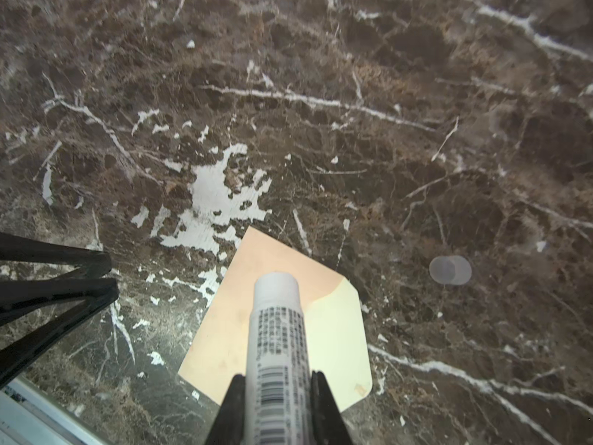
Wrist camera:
Of the uncapped white glue stick at pixel (277, 326) and the spot at (492, 73), the more remote from the camera is the spot at (492, 73).
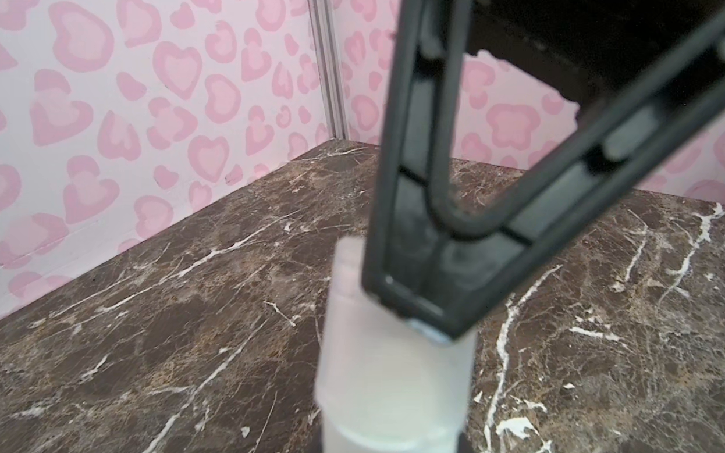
Of the spot at (703, 200) and the spot at (234, 184), the more remote from the camera is the spot at (234, 184).
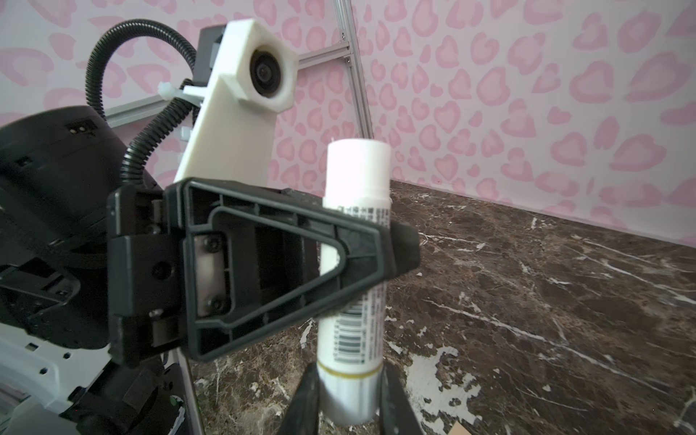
Of the spot at (62, 145) and the spot at (394, 79), the more remote from the camera is the spot at (394, 79).
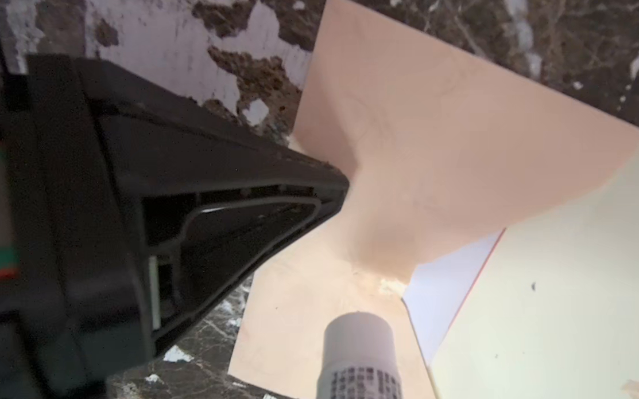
Of the spot at (83, 31) and the spot at (490, 10), the more remote from the camera is the spot at (83, 31).
